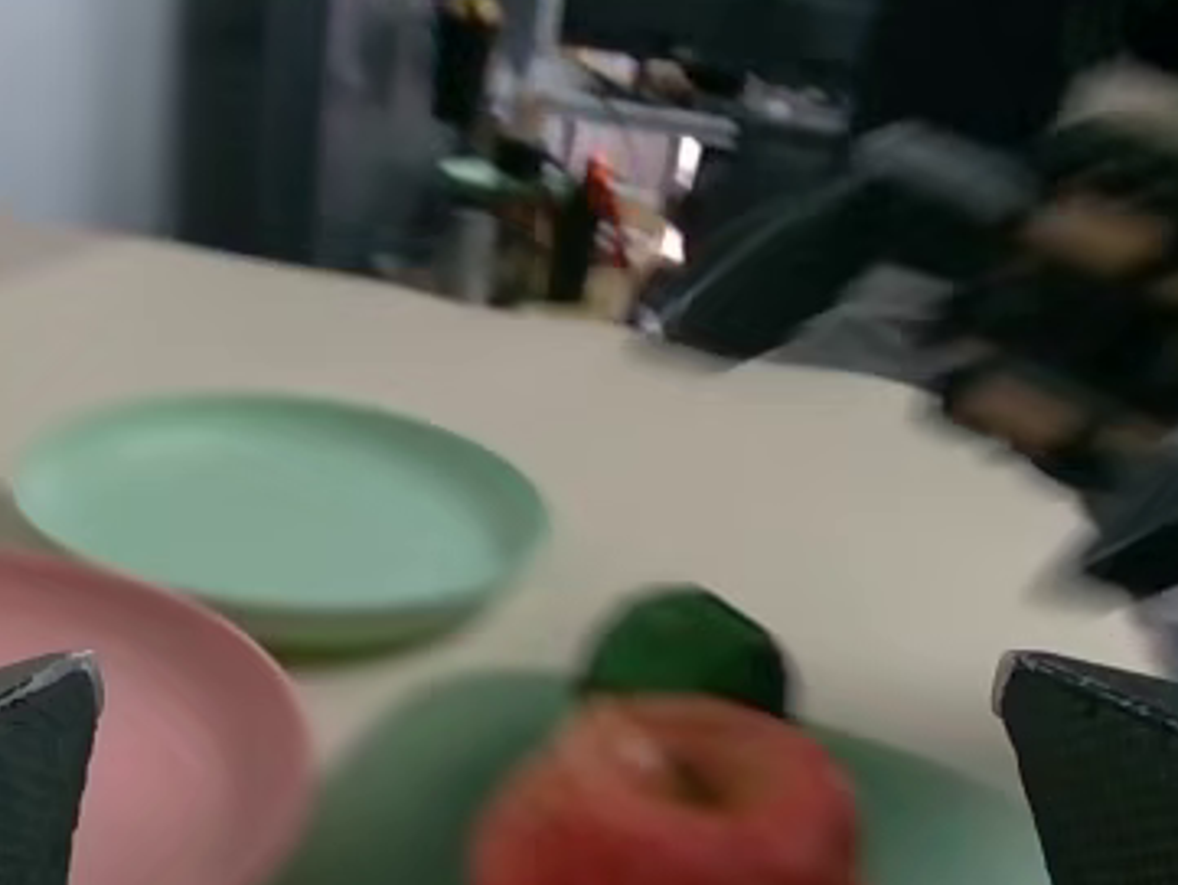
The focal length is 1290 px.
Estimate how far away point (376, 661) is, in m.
0.40
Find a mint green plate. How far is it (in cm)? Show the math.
Location: (347, 530)
Endpoints: (16, 488), (531, 553)
Size in pixels = sqrt((531 - 16)^2 + (553 - 488)^2) = 519 px
Actual size ≈ 17.9 cm
Depth = focal length * actual size / size in pixels = 1290 * 17.9 / 519 = 44.5 cm
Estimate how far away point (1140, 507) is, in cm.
17.6
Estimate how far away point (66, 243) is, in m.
0.84
